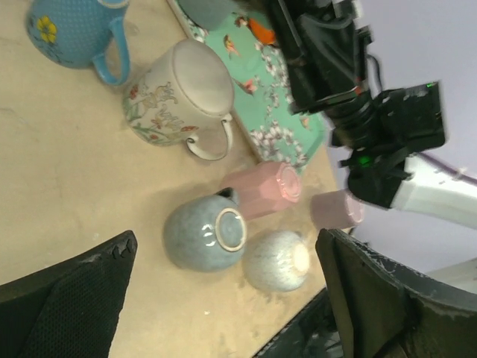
[request] If you trim the photo inward from its left edge, which gets cut off first, the yellow flower at (47, 27) or the floral mug at (179, 100)?
A. the floral mug
B. the yellow flower
[reply] B. the yellow flower
[request] Suppose another picture is butted against this photo's right edge. Is the yellow flower at (47, 27) nearer that shared border than the opposite edge?
A. yes
B. no
[reply] B. no
[request] Sweeping right in the camera image, does the gripper travel toward or away from the blue dotted mug at (73, 26)?
A. away from
B. toward
[reply] A. away from
[request] In a left-right flipped copy of this image, is the blue dotted mug at (73, 26) to the left or right of the gripper?
A. right
B. left
[reply] A. right
[request] Viewed upside down, would the blue dotted mug at (73, 26) look higher in the photo than the floral mug at (179, 100)?
A. no
B. yes
[reply] A. no
